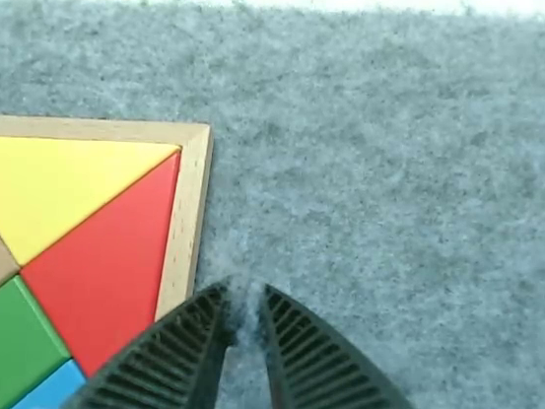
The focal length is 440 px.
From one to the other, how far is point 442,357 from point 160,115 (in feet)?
0.45

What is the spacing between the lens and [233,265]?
6.25 inches

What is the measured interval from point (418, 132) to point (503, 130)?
32 millimetres

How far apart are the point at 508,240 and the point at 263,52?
0.395 ft

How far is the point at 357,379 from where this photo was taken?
3.55 inches

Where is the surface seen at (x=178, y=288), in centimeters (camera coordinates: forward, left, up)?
(14.9, 3.1, -2.8)

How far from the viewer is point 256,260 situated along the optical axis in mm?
159

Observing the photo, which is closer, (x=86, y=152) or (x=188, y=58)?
(x=86, y=152)

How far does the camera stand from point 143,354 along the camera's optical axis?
95 mm

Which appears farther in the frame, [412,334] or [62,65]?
[62,65]

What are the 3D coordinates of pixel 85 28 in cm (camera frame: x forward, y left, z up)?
(19.7, 8.3, 7.8)

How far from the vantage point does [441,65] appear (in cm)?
18.2

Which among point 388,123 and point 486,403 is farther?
point 388,123

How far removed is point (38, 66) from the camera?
0.630 ft

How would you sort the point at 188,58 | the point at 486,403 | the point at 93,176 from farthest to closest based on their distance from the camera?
the point at 188,58
the point at 93,176
the point at 486,403

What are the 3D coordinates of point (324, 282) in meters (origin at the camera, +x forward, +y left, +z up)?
(0.156, -0.018, -0.027)

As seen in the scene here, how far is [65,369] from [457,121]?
0.17 metres

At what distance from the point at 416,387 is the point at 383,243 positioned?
0.05 metres

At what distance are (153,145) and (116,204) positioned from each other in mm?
26

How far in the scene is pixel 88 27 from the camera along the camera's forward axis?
7.78 inches

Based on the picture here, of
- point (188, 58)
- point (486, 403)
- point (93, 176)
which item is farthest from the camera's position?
point (188, 58)

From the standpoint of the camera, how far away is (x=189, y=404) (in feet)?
0.28

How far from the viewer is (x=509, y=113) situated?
174mm
